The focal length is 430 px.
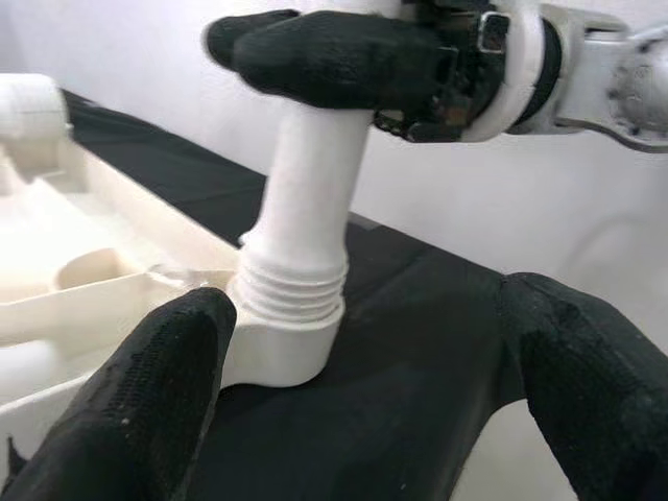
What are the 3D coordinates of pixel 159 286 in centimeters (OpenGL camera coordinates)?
(-8.3, -1.6, -19.5)

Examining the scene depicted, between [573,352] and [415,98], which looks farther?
[415,98]

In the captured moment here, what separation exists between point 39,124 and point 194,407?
13.20 inches

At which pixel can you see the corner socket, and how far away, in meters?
(283, 344), 0.198 meters

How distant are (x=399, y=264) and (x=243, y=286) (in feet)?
0.733

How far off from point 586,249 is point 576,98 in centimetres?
20.9

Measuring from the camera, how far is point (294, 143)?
164mm

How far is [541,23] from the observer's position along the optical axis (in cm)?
16.3

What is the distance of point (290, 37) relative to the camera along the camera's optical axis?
0.123 m

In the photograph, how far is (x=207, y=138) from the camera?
1.975ft

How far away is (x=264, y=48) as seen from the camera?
123mm

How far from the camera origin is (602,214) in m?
0.353

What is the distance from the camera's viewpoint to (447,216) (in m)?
0.430

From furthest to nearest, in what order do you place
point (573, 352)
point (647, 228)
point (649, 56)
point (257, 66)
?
point (647, 228) > point (649, 56) > point (257, 66) > point (573, 352)

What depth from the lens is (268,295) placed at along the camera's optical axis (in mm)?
189

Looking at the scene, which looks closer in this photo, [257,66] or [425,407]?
[257,66]

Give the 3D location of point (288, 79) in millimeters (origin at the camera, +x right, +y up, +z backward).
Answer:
(-16, 52, -128)

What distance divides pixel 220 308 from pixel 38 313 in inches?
4.86
